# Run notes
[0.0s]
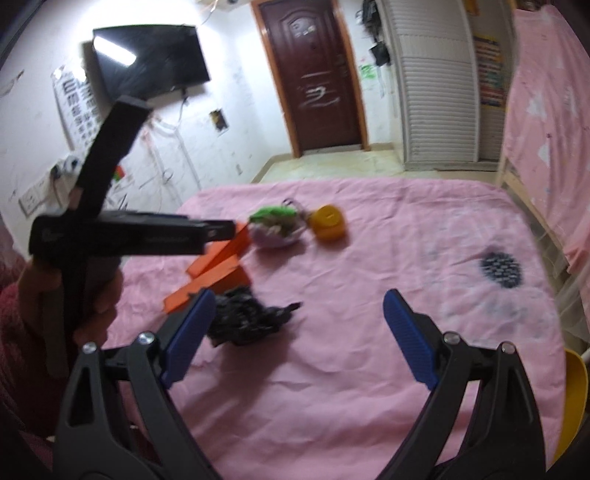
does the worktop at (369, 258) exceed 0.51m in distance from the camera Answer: Nope
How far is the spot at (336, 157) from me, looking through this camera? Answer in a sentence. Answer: The spot at (336, 157) sits 2.41m from the camera.
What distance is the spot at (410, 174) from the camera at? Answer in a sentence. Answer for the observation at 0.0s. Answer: The depth of the spot at (410, 174) is 1.80m.
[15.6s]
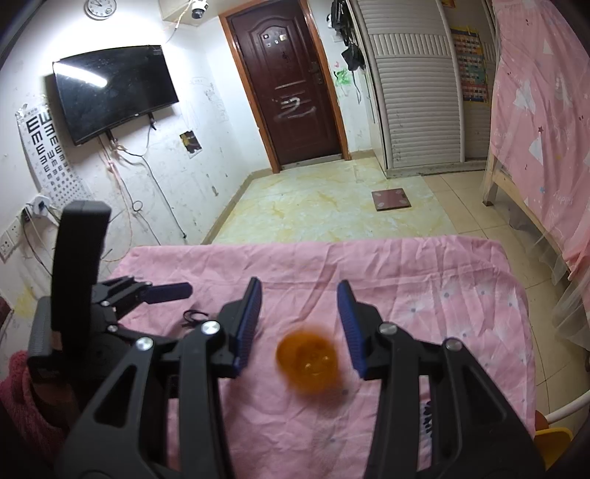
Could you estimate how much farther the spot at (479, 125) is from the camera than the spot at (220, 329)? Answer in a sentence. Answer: In this image, the spot at (479, 125) is behind the spot at (220, 329) by roughly 1.30m.
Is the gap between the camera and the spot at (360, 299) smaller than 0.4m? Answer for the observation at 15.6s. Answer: Yep
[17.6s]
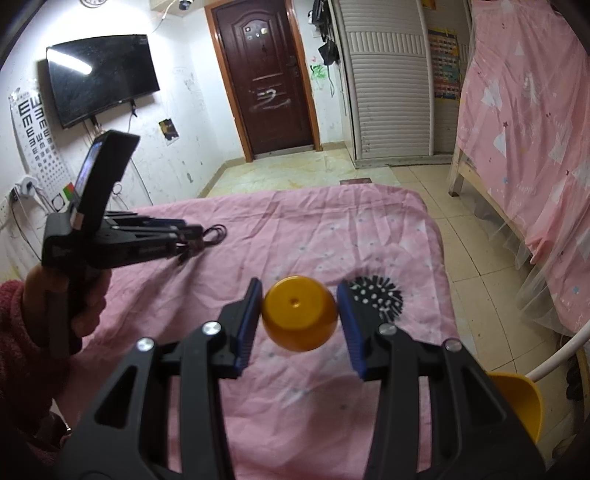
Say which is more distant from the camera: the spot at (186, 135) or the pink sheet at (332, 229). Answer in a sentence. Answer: Given the spot at (186, 135) and the pink sheet at (332, 229), the farther one from the lens is the spot at (186, 135).
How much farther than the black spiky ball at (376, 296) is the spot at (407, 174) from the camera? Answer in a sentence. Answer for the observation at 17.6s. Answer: The range offset of the spot at (407, 174) beyond the black spiky ball at (376, 296) is 1.61m.
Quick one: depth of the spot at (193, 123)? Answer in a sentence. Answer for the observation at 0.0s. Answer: From the lens, the spot at (193, 123) is about 1.38m away.
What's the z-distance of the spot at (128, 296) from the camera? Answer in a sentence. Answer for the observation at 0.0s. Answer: From the look of it, the spot at (128, 296) is 0.24m from the camera.
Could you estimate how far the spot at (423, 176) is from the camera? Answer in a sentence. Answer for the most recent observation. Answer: The depth at the spot at (423, 176) is 1.70m.
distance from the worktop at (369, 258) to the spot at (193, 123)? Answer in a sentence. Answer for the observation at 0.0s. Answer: The real-world distance between the worktop at (369, 258) and the spot at (193, 123) is approximately 1.64m.
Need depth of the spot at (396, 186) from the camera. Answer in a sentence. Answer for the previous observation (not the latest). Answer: The distance between the lens and the spot at (396, 186) is 1.73m.
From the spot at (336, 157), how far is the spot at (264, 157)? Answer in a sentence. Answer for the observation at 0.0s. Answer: The distance of the spot at (336, 157) from the spot at (264, 157) is about 0.82m.
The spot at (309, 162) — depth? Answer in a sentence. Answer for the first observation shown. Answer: Measured from the camera, the spot at (309, 162) is 2.46m away.
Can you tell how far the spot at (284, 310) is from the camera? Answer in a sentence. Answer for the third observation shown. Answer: The image puts the spot at (284, 310) at a depth of 0.11m.
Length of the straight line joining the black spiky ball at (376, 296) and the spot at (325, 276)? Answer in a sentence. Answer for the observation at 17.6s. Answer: The 3D distance between the black spiky ball at (376, 296) and the spot at (325, 276) comes to 0.05m.
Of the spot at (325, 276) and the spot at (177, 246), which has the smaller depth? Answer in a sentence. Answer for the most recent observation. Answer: Between the spot at (325, 276) and the spot at (177, 246), the lens is nearest to the spot at (325, 276).
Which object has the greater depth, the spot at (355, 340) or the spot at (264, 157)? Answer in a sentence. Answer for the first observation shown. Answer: Of the spot at (355, 340) and the spot at (264, 157), the one with the larger depth is the spot at (264, 157).
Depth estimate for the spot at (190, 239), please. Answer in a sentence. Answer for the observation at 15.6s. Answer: The range from the camera to the spot at (190, 239) is 1.53m.
